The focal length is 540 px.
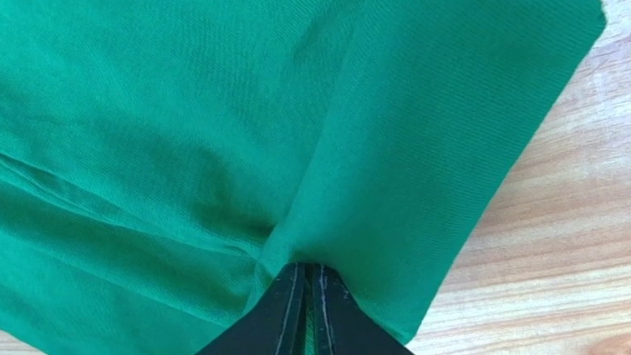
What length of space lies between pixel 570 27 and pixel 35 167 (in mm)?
159

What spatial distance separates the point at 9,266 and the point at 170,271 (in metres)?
0.08

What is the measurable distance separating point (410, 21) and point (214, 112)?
6.1 cm

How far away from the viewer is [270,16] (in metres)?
0.14

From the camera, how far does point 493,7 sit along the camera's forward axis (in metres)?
0.12

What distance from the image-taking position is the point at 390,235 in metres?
0.15

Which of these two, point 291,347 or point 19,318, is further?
point 19,318

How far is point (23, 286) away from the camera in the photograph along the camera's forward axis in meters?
0.21

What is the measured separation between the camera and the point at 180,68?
6.01 inches

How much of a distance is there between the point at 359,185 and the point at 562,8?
6.3cm

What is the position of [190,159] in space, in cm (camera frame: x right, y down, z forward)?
(-3.8, -0.5, 16.5)

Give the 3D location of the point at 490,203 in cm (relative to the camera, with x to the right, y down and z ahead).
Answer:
(4.8, 0.7, 15.0)

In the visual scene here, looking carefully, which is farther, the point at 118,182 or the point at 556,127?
the point at 118,182

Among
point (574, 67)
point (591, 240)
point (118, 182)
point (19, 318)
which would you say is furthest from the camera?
point (19, 318)

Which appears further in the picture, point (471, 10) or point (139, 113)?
point (139, 113)

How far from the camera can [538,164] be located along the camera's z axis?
141 mm

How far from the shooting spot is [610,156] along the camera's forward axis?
13.5 centimetres

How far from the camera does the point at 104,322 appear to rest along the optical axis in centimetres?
21.1

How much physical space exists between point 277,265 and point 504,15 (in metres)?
0.09

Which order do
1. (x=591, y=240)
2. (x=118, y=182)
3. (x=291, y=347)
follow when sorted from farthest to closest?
(x=118, y=182), (x=591, y=240), (x=291, y=347)

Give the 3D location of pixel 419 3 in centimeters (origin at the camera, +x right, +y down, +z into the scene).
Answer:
(2.4, -4.0, 12.7)

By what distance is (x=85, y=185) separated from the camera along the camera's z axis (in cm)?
17.2

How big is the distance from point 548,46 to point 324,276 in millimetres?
74
